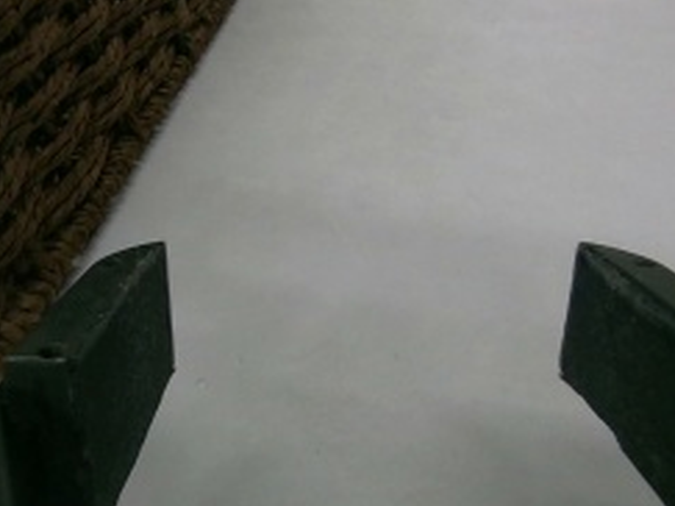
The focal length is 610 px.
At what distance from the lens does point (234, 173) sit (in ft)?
0.643

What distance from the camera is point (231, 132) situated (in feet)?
0.691

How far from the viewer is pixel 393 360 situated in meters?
0.150

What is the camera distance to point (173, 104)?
8.71 inches

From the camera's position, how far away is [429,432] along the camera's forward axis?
0.138 metres

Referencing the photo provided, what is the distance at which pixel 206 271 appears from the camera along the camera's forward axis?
16.9cm

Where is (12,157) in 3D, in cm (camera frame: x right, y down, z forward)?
(-7.8, -2.3, 14.1)

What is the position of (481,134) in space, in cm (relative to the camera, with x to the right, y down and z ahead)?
(4.9, -4.0, 20.7)

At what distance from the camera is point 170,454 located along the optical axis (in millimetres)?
135

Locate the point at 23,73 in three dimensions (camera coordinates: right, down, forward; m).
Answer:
(-0.075, -0.043, 0.139)

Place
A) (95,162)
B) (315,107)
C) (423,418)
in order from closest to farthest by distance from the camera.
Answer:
1. (423,418)
2. (95,162)
3. (315,107)

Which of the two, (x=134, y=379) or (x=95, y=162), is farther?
(x=95, y=162)

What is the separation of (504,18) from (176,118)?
0.145 m

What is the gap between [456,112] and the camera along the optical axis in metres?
0.215

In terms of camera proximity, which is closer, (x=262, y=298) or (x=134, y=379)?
(x=134, y=379)

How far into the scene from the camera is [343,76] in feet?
0.758

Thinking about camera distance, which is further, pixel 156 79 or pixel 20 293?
pixel 156 79

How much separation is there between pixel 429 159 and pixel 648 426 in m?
0.128

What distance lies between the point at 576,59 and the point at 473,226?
0.103m

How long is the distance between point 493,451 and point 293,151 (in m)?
0.114

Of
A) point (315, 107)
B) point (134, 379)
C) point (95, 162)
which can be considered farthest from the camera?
point (315, 107)

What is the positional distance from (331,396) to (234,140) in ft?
0.336
